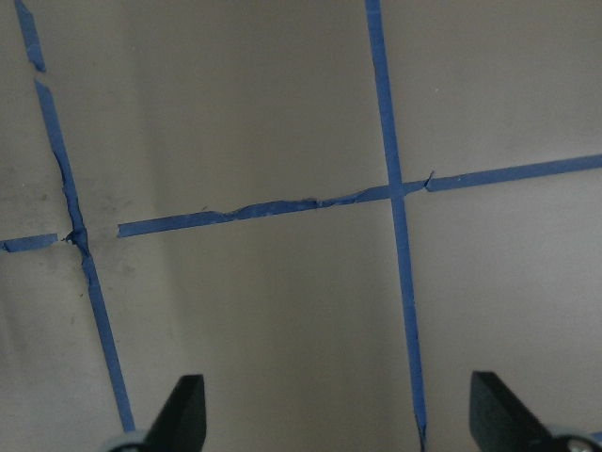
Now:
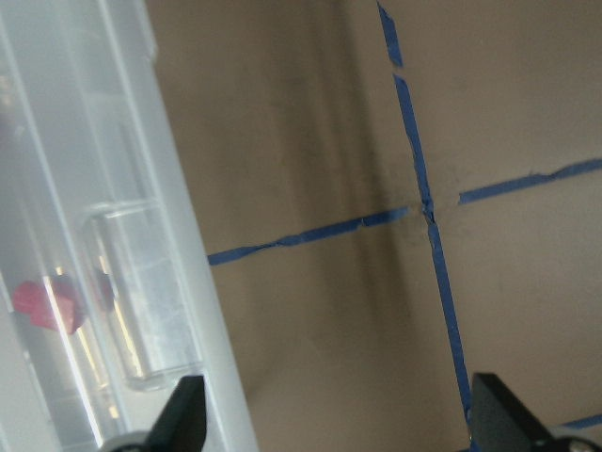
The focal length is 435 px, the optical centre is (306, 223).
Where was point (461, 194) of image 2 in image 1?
[120, 226]
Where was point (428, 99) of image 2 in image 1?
[77, 113]
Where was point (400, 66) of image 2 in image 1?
[42, 71]
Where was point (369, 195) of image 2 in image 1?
[10, 218]
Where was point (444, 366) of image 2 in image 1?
[106, 413]
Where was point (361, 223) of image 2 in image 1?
[2, 248]
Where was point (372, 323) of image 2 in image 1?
[20, 360]
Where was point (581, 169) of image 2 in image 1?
[264, 210]
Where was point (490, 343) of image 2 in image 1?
[158, 393]
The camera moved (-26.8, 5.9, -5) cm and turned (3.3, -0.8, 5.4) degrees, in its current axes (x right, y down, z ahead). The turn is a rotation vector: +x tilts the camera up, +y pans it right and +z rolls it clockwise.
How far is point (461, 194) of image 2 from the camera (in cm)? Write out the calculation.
Same point in image 1: (120, 226)
Lens distortion: small
Corrected for the turn = (120, 226) rotated by (-3.3, 0.8, -5.4) degrees = (129, 268)
Shift in x = 129 - 461 = -332 px
Pixels from centre = 129 - 306 = -177 px
Depth = (focal length * move right - pixels from centre * move ahead) / shift = (435 * (-26.8) - (-177) * (-5)) / (-332) = (-11658 - 885) / (-332) = -12543 / (-332) = 37.8 cm
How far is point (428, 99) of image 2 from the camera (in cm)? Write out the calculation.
Same point in image 1: (77, 113)
Lens distortion: small
Corrected for the turn = (77, 113) rotated by (-3.3, 0.8, -5.4) degrees = (79, 161)
Shift in x = 79 - 428 = -349 px
Pixels from centre = 79 - 306 = -227 px
Depth = (focal length * move right - pixels from centre * move ahead) / shift = (435 * (-26.8) - (-227) * (-5)) / (-349) = (-11658 - 1135) / (-349) = -12793 / (-349) = 36.7 cm
